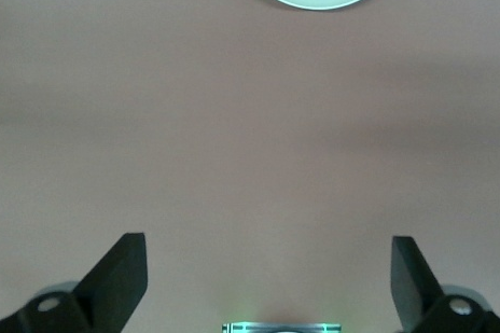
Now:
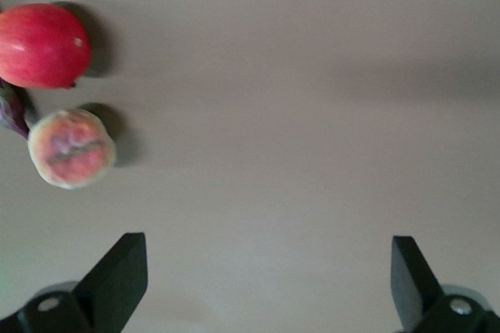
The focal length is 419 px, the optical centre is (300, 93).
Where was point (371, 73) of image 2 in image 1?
[157, 48]
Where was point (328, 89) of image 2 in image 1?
[128, 59]
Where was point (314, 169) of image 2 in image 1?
[118, 124]
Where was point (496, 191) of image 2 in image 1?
[249, 140]
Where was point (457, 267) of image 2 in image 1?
[230, 208]
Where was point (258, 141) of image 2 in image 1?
[74, 100]
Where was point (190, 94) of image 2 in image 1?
[20, 59]
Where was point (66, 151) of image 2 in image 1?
out of view
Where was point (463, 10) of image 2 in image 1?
[214, 7]
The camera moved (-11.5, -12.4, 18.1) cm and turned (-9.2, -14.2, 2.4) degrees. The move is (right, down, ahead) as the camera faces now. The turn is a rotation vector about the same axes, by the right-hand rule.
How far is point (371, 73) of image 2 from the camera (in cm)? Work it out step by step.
Same point in image 1: (157, 48)
Lens distortion: small
Without the rotation = (157, 48) rotated by (9.2, 14.2, -2.4) degrees = (261, -14)
Disparity in x = 261 − 371 = -110 px
Pixels from centre = 261 − 300 = -39 px
Depth = (focal length × move right − pixels from centre × move ahead) ÷ disparity = (419 × (-11.5) − (-39) × 18.1) ÷ (-110) = (-4818.5 − (-705.9)) ÷ (-110) = -4112.6 ÷ (-110) = 37.4 cm
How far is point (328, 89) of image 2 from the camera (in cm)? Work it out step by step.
Same point in image 1: (128, 59)
Lens distortion: small
Without the rotation = (128, 59) rotated by (9.2, 14.2, -2.4) degrees = (235, -1)
Disparity in x = 235 − 328 = -93 px
Pixels from centre = 235 − 300 = -65 px
Depth = (focal length × move right − pixels from centre × move ahead) ÷ disparity = (419 × (-11.5) − (-65) × 18.1) ÷ (-93) = (-4818.5 − (-1176.5)) ÷ (-93) = -3642 ÷ (-93) = 39.2 cm
